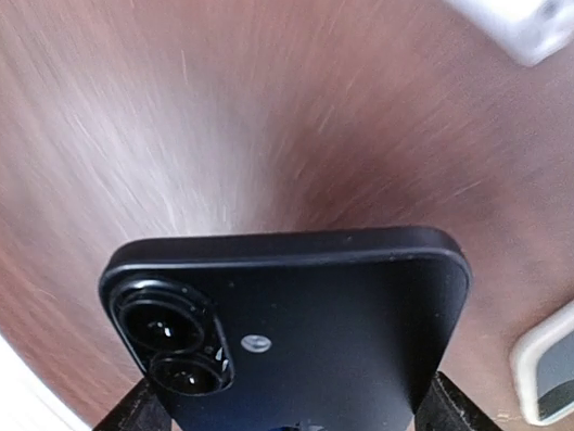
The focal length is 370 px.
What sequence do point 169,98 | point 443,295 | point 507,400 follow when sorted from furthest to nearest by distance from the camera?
point 507,400 > point 169,98 > point 443,295

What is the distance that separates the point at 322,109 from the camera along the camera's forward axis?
13.8 cm

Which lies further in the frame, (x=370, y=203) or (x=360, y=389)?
(x=370, y=203)

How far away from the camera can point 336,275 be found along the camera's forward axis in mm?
62

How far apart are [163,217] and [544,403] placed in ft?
0.764

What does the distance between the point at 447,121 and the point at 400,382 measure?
0.345ft

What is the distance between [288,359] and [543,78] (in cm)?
15.9

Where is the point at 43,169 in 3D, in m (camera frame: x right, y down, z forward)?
(-0.114, -0.020, 0.146)

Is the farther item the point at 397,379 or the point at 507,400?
the point at 507,400

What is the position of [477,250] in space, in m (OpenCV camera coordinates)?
(0.086, 0.016, 0.151)

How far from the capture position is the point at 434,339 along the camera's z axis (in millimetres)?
73

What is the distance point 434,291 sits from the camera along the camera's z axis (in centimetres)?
6.5

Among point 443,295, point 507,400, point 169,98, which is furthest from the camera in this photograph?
point 507,400

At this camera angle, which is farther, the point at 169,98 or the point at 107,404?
the point at 107,404

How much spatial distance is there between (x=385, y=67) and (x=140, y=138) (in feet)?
0.340

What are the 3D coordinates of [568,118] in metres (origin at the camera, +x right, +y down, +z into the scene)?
(0.134, -0.045, 0.135)

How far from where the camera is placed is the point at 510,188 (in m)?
0.144

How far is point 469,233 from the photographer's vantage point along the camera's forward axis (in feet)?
0.490

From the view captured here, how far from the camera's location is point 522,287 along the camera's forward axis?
155 millimetres

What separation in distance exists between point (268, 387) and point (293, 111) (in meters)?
0.100

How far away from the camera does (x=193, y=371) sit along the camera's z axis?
7.5 centimetres

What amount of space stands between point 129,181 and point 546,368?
0.757ft

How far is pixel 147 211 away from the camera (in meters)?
0.149
